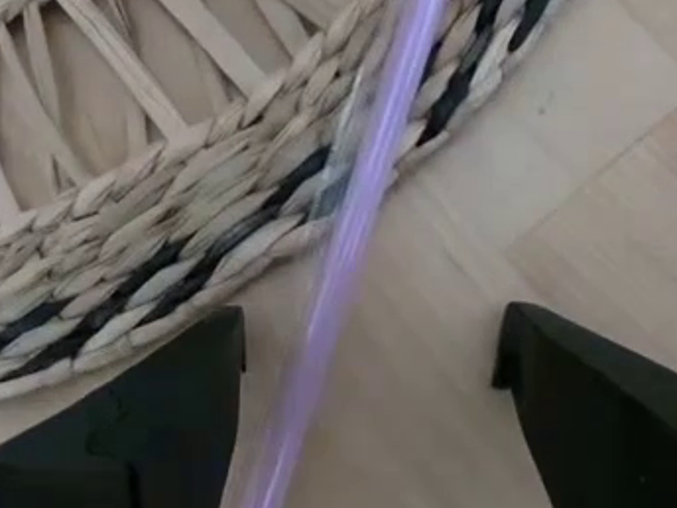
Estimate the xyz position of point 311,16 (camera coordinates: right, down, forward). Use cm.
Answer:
(-0.5, -4.4, 11.4)

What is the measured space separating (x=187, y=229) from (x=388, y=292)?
0.04 meters

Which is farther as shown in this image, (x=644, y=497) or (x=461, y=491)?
(x=461, y=491)

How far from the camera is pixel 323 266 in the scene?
0.372 ft

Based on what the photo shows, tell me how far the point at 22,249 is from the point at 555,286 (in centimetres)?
9.5

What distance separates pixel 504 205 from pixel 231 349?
0.06 m

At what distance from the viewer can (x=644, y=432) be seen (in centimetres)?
7.1

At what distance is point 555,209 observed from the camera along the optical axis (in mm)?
115

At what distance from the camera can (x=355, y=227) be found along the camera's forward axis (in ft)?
0.37

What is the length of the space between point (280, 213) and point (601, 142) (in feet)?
0.19

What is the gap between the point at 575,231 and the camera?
0.375ft

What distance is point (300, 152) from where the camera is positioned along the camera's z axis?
0.371 ft

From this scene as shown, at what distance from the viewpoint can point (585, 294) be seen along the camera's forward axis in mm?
113

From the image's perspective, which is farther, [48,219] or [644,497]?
[48,219]

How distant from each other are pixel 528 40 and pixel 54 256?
0.310ft

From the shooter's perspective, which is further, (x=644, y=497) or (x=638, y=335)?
(x=638, y=335)

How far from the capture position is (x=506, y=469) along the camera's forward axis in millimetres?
111

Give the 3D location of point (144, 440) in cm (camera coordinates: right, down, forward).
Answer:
(-1.9, 1.8, 6.2)

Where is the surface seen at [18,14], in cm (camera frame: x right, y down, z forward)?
(-6.1, -4.6, 11.6)

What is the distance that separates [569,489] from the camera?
0.287 feet
